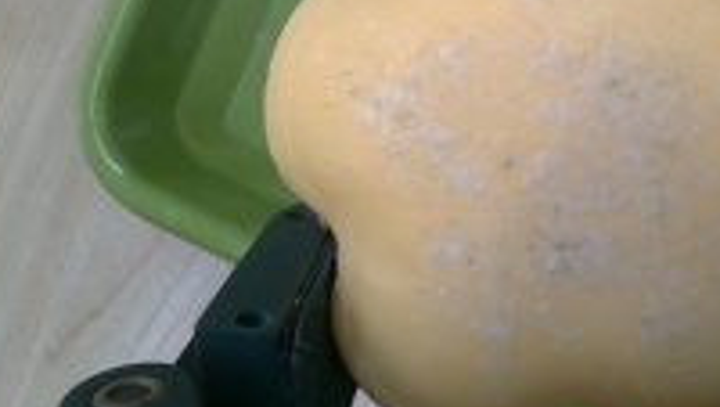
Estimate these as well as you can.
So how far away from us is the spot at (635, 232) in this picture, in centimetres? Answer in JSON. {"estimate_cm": 6.3}
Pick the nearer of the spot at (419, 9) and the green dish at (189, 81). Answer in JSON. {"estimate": "spot at (419, 9)"}
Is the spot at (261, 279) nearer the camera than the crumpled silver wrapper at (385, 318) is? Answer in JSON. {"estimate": null}
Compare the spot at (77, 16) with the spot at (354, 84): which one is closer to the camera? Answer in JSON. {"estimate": "spot at (354, 84)"}
